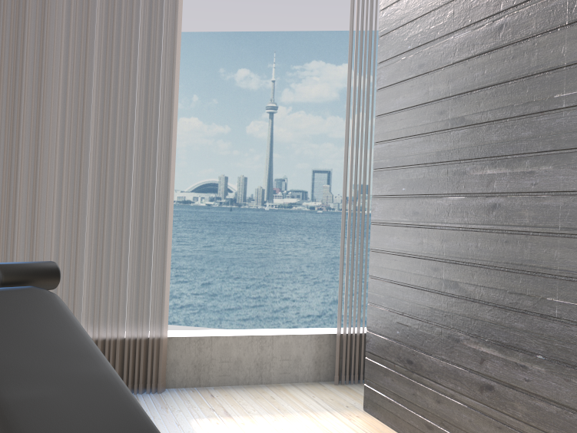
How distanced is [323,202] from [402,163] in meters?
29.8

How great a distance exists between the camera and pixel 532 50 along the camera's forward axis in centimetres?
218

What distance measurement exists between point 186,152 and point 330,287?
980cm

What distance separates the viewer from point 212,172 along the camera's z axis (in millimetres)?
33719

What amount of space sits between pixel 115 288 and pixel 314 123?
29967 mm

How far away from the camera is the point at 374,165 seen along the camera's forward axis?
127 inches

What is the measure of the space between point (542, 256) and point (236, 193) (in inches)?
1243

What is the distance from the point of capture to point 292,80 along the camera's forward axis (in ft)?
108

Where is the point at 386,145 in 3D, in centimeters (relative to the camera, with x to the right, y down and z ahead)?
(45, -33, 312)

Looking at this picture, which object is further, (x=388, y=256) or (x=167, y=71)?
(x=167, y=71)

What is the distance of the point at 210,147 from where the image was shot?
111ft

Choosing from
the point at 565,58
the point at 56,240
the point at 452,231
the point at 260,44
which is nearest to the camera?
the point at 565,58

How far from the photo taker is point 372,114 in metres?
3.73

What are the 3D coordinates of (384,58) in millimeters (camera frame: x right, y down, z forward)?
(448, -736, 3162)

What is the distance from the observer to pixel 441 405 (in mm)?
2614

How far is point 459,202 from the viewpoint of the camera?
254 centimetres

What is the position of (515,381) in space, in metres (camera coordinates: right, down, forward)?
(0.73, 0.53, 2.22)

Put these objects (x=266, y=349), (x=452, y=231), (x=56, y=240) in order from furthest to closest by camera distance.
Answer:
1. (x=266, y=349)
2. (x=56, y=240)
3. (x=452, y=231)

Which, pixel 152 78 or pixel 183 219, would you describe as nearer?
pixel 152 78

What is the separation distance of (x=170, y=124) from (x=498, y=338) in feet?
6.19

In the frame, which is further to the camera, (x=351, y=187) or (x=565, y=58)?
(x=351, y=187)

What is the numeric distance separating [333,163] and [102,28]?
2957 cm

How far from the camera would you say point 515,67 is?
226cm
